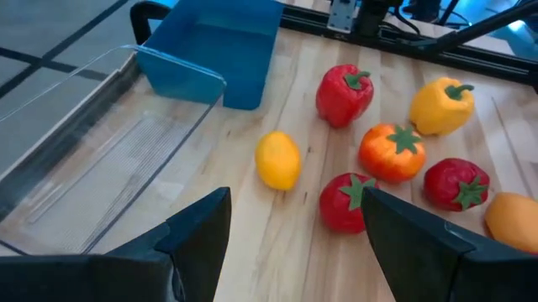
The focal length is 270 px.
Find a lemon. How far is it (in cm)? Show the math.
Location: (277, 159)
Edge pixels: (277, 131), (277, 190)
Span in pixels = 190 - 131 = 59 px
Actual span ≈ 7.2 cm
Distance = focal length · actual span / span in pixels = 270 · 7.2 / 59 = 32.9 cm
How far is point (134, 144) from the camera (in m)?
0.362
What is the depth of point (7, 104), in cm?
145.3
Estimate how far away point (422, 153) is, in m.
0.336
